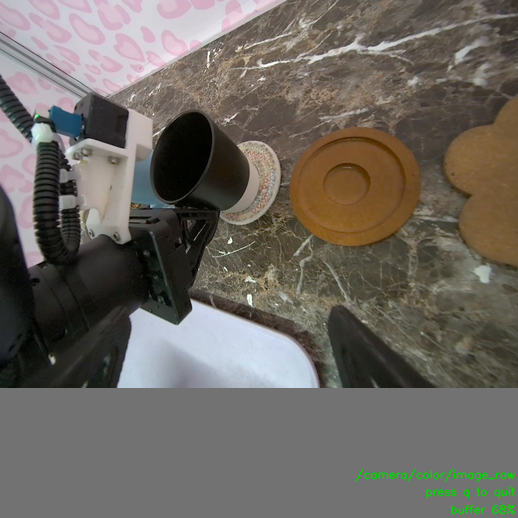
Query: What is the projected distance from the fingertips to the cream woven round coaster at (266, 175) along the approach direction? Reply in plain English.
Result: It's 18.4 centimetres.
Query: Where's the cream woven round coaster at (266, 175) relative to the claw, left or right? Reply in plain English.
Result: My answer: right.
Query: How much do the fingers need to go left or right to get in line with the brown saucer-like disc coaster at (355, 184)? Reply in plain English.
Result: Around 12.4 centimetres to the right.
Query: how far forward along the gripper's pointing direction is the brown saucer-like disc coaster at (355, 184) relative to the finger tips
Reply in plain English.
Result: It's 12.5 centimetres.
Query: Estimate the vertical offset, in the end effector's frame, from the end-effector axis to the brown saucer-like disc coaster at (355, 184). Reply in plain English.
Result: 0.2 centimetres up relative to the gripper axis.
